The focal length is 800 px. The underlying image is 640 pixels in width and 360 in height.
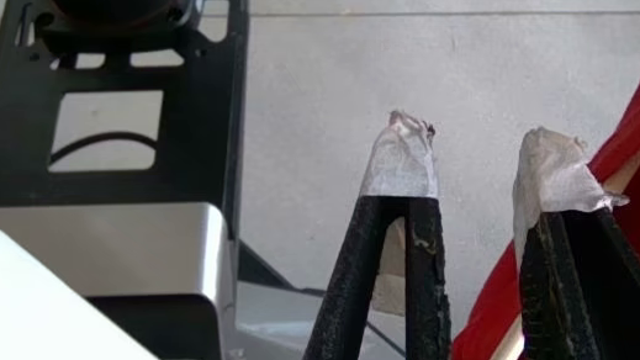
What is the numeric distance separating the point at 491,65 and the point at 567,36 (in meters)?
0.119

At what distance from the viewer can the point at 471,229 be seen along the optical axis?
954mm

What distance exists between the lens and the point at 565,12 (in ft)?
3.602

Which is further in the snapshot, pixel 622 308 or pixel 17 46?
pixel 17 46

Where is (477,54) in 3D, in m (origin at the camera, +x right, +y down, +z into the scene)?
(0.219, -0.173, 1.080)

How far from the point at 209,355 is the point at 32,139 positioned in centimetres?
16.5

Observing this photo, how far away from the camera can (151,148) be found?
0.493 m

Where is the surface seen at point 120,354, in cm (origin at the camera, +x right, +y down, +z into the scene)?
(-6.8, 6.0, 28.6)

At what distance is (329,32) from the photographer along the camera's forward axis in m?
1.129

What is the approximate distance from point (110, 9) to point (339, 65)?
644 millimetres

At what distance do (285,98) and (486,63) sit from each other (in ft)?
0.905

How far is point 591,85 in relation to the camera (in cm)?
103.3

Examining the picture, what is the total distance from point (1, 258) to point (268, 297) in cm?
46.9

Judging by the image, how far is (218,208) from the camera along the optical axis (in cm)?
44.2

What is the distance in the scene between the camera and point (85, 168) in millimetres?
501

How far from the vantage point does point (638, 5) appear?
109.1 cm

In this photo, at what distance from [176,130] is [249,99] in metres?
0.619

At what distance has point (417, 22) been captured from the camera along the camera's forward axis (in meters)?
1.120

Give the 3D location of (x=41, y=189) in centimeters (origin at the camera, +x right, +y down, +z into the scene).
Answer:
(-15.2, 0.5, 45.9)
